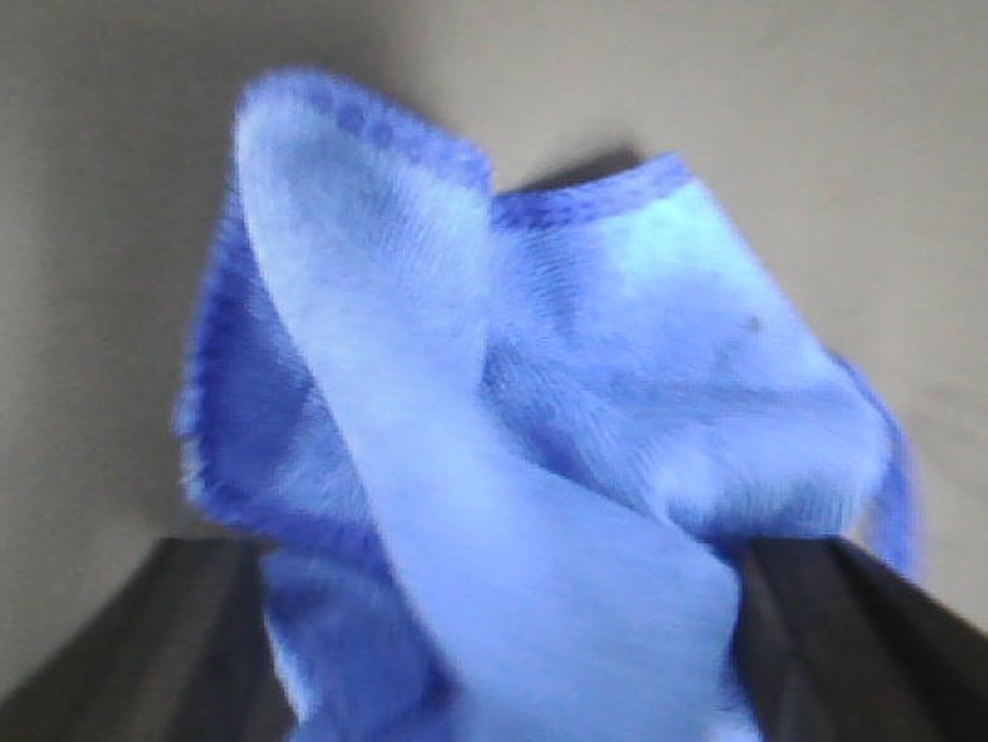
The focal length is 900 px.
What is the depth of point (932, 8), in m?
0.154
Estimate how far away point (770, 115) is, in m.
0.154
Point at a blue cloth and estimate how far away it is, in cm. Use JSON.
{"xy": [513, 416], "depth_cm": 13.5}
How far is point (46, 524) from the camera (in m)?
0.148
